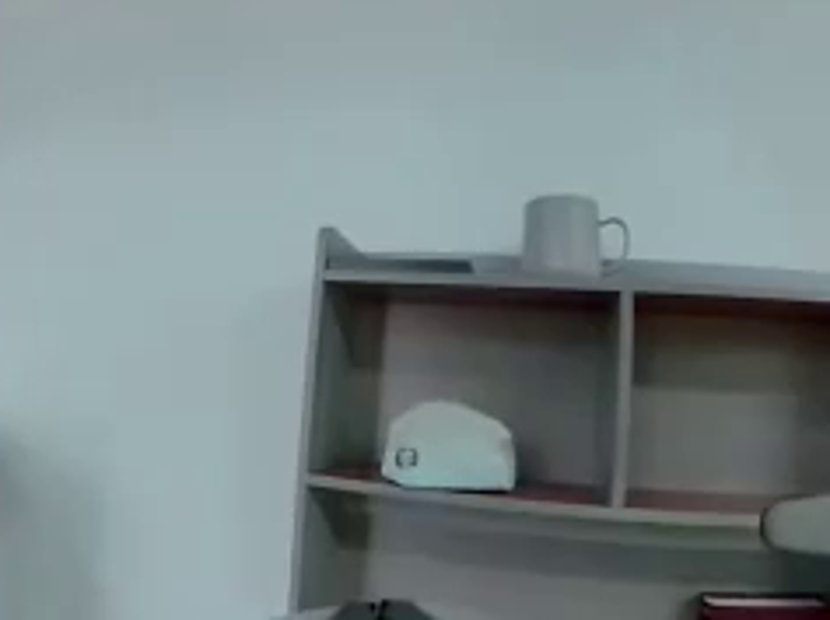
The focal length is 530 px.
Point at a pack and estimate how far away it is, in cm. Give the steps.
Location: (446, 450)
Edges: (383, 446), (513, 446)
Apparent size = 513 - 383 = 130 px
True size ≈ 12.9 cm
Depth = focal length · true size / apparent size = 530 · 12.9 / 130 = 52.6 cm
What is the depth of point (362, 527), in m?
0.651
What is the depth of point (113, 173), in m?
0.814
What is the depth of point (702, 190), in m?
0.593
